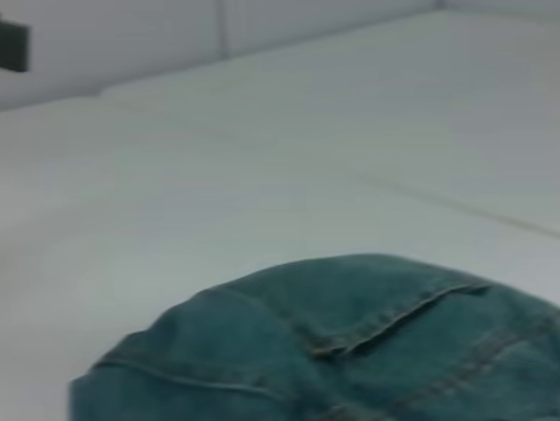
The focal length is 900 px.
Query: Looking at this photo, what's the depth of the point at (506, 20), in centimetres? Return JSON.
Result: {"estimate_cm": 124.8}
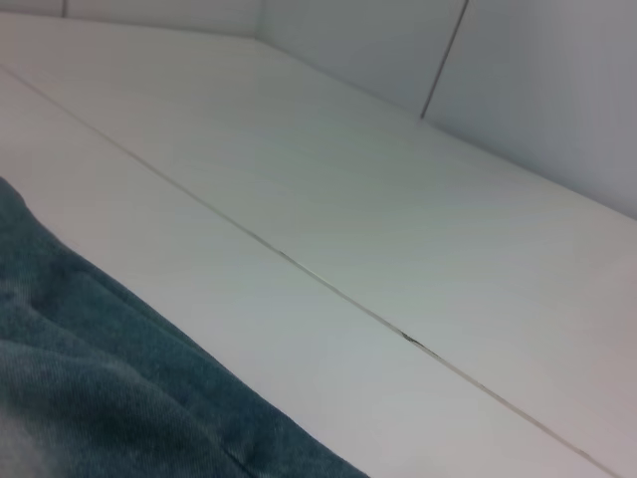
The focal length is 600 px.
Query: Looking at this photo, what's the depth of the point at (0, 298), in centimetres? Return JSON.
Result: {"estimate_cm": 27.9}
